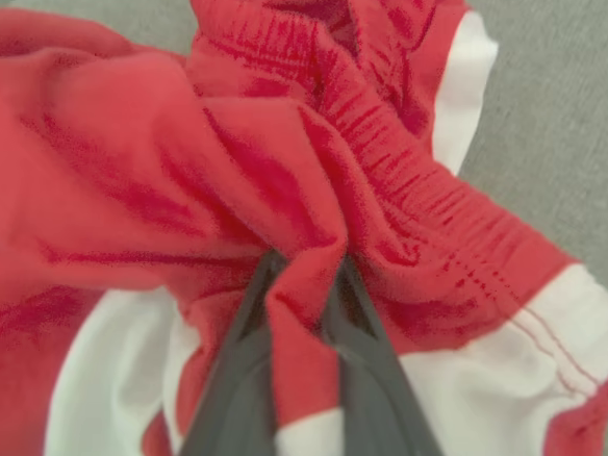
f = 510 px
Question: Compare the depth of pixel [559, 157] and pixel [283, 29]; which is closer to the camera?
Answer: pixel [283, 29]

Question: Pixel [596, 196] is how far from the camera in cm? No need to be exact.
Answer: 18

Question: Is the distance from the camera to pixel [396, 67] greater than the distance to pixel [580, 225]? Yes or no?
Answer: no

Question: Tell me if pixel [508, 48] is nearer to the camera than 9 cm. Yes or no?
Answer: no

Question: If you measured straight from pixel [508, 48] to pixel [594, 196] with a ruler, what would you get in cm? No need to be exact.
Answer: 7

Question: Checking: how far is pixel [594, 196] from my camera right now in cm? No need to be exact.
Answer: 18

